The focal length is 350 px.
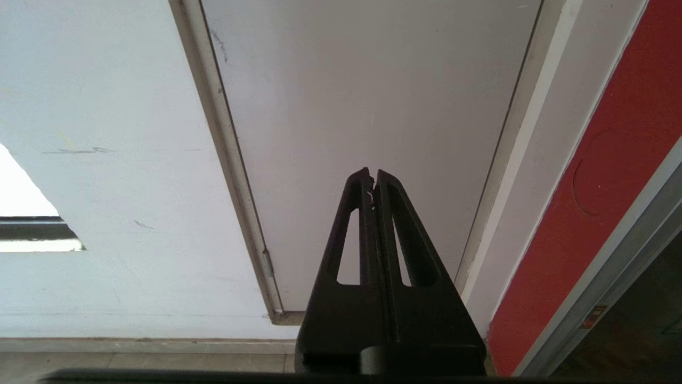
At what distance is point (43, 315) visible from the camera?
1113 millimetres

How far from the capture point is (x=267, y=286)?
1002 mm

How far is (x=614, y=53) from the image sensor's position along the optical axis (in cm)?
51.7

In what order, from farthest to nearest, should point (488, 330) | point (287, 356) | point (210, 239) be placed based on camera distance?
1. point (287, 356)
2. point (488, 330)
3. point (210, 239)

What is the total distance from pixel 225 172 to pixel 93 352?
1040 mm

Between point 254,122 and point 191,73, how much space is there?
0.136 metres

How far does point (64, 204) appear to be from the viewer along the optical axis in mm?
771

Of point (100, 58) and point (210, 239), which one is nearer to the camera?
point (100, 58)

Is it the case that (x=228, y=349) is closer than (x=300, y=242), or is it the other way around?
(x=300, y=242)

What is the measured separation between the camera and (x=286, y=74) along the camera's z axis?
0.590m

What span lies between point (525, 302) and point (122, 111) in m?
0.937

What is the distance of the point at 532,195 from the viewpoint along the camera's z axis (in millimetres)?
705

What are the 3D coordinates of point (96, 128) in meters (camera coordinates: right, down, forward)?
(-0.449, -0.122, 0.634)

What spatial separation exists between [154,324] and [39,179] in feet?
1.980

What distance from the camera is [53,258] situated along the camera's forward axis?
915 millimetres

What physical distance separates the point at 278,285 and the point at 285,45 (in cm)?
68.0

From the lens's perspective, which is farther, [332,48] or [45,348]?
[45,348]

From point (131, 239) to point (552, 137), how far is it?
942 mm

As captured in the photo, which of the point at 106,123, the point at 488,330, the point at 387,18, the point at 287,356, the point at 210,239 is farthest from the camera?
the point at 287,356

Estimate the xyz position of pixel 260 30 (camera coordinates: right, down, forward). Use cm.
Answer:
(-12.6, -25.8, 54.4)

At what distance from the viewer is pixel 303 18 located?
0.530 meters

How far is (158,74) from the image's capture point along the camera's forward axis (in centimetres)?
56.5

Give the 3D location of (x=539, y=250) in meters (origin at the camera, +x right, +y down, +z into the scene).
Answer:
(0.432, 0.122, 0.749)
